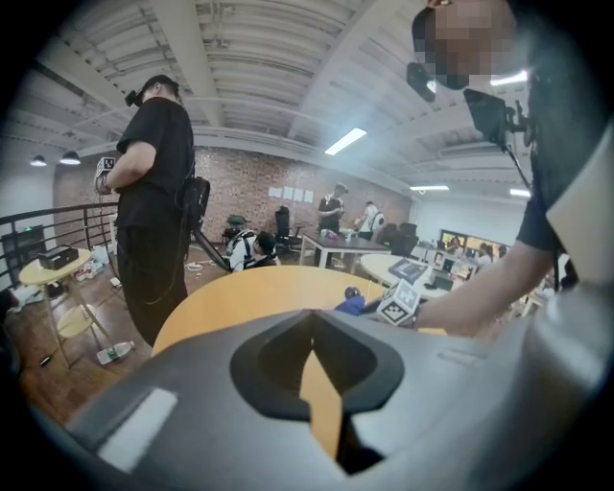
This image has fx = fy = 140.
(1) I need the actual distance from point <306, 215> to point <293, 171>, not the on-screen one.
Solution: 3.7 feet.
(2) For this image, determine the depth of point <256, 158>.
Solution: 9.5 feet.
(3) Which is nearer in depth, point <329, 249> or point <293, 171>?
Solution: Point <329, 249>.
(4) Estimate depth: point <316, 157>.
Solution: 10.7 feet.
